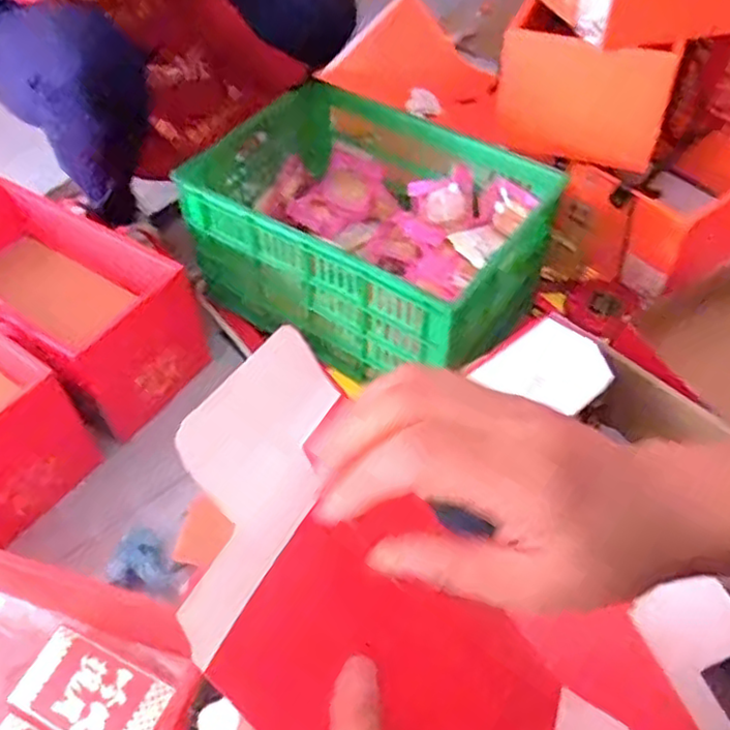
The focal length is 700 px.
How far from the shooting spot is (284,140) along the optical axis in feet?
3.92

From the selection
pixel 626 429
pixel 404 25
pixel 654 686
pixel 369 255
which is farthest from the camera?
pixel 404 25

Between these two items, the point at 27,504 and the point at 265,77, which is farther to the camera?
the point at 265,77

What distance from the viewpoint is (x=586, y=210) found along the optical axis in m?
1.18

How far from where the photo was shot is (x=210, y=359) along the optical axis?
1110 millimetres

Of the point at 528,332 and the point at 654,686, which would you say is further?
the point at 528,332

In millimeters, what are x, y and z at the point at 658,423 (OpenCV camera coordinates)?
(362, 72, 862)

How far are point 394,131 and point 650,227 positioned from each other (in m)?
0.45

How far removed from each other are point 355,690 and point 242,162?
3.430ft

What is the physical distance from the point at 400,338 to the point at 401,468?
30.09 inches

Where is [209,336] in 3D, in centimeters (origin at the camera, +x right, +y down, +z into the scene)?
(-25.0, -4.6, 112.2)

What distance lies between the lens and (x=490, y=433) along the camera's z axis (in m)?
0.23

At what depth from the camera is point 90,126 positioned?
110.6 cm

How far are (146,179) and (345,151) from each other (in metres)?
0.34

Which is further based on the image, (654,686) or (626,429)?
(626,429)

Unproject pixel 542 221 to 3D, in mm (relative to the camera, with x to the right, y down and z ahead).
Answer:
(275, -222, 1083)

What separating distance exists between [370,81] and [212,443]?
1704 mm

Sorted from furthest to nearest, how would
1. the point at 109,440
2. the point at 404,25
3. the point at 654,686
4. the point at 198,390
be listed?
the point at 404,25, the point at 198,390, the point at 109,440, the point at 654,686

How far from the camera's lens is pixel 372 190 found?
1231 millimetres

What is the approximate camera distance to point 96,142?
3.689ft

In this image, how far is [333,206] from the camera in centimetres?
124.4

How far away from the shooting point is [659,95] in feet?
3.80
